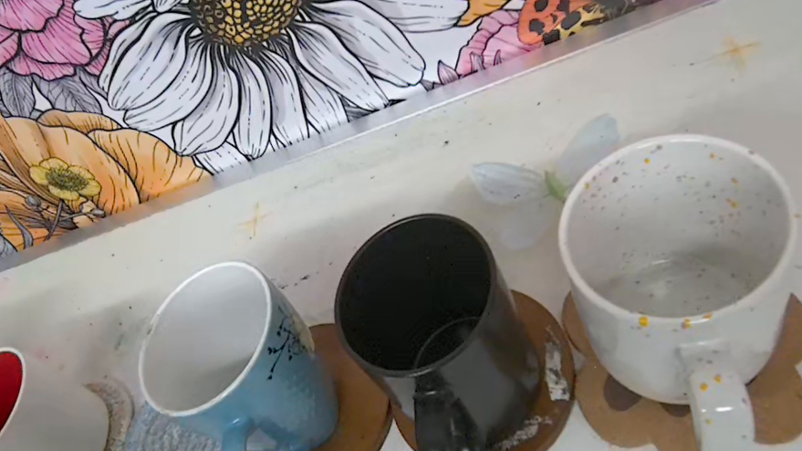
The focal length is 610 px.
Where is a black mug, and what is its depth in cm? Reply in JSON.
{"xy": [431, 320], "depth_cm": 36.5}
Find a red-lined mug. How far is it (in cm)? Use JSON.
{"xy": [14, 430], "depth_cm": 39.1}
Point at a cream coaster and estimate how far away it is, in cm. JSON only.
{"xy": [119, 430], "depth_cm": 46.3}
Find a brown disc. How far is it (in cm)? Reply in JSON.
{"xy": [344, 444], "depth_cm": 37.1}
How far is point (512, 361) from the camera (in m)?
0.294
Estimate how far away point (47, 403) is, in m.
0.414
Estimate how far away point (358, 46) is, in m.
0.512
